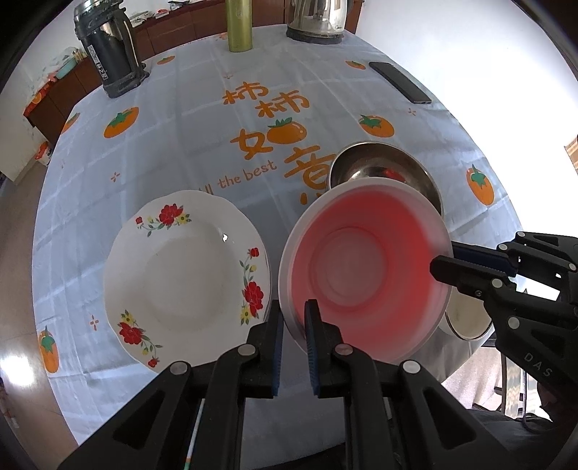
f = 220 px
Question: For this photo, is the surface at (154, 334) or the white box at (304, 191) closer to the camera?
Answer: This image doesn't seem to have a white box in it.

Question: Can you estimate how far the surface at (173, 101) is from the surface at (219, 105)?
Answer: The 3D distance between the surface at (219, 105) and the surface at (173, 101) comes to 10.9 cm.

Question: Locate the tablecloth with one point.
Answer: (202, 119)

